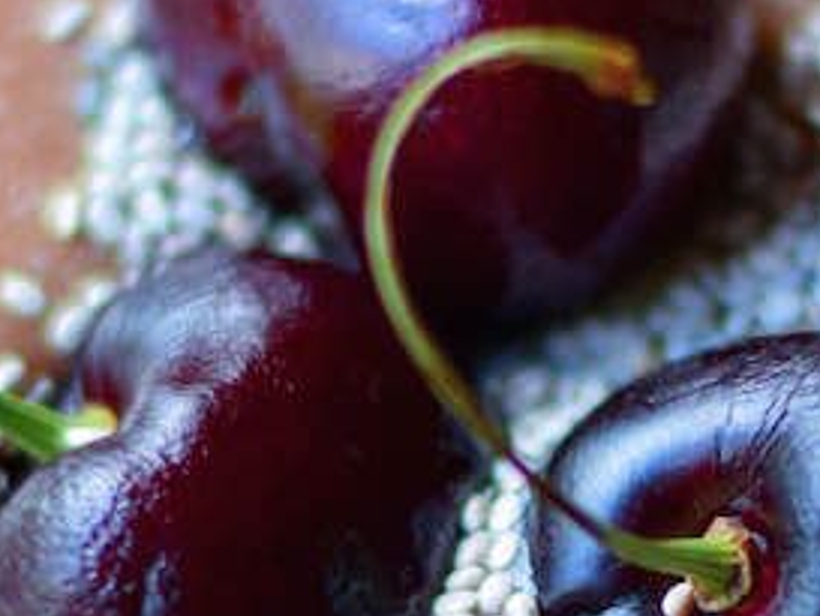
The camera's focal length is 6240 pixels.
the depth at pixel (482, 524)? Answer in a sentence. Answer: The camera is separated from pixel (482, 524) by 10.0 inches.
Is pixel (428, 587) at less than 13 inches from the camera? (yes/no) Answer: yes
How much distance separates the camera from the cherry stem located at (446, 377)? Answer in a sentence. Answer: The cherry stem located at (446, 377) lies at roughly 9.4 inches from the camera.
